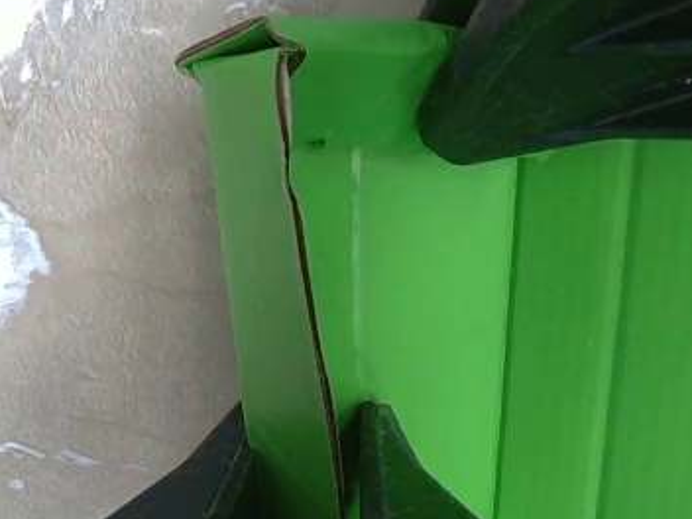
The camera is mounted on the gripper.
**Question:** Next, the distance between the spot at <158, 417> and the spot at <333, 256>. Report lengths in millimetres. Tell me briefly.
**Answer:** From the spot at <158, 417> to the spot at <333, 256> it is 51 millimetres.

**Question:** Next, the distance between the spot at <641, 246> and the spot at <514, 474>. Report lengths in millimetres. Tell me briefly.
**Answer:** From the spot at <641, 246> to the spot at <514, 474> it is 60 millimetres.

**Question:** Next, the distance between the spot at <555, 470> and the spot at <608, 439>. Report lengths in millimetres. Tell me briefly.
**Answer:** From the spot at <555, 470> to the spot at <608, 439> it is 14 millimetres.

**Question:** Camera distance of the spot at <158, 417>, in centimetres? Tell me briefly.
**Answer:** The camera sees the spot at <158, 417> at a depth of 15.4 centimetres.

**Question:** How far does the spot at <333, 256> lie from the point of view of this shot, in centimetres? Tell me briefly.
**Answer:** Measured from the camera, the spot at <333, 256> is 13.7 centimetres away.

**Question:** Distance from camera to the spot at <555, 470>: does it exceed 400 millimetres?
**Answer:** No

